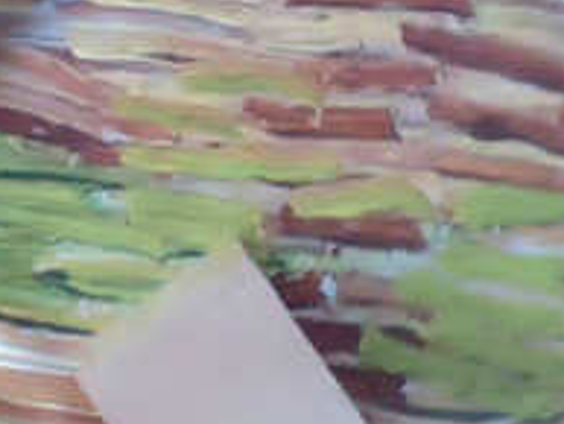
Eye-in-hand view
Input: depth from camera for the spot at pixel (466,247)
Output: 16.8 inches
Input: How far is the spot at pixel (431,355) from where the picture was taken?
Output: 16.9 inches
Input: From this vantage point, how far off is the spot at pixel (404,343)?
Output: 16.8 inches
